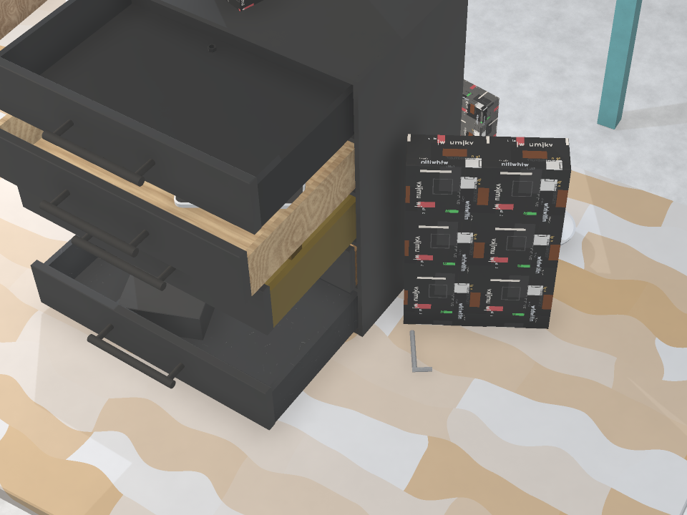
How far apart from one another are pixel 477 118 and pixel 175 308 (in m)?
0.481

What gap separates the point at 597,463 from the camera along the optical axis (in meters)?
1.566

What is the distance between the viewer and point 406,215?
1571 mm

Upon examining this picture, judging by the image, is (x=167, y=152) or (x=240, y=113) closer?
(x=167, y=152)

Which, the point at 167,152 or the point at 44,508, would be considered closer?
the point at 167,152

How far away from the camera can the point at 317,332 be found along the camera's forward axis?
162.5 centimetres

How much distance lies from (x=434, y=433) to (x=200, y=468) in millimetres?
287

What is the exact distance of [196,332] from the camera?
1687mm

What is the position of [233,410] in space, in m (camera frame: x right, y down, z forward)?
(-0.136, 0.189, 1.620)

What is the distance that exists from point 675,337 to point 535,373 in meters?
0.193

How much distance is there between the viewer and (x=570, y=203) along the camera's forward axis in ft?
6.119

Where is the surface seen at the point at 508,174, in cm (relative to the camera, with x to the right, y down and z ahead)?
(19.0, -9.6, 151.0)

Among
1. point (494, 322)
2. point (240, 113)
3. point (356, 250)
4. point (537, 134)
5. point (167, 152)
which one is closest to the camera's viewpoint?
point (167, 152)

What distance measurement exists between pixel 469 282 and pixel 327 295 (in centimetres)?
20.4

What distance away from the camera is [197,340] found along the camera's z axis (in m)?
1.696

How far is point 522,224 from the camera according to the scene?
5.148 ft

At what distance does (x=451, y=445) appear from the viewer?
1.588 meters
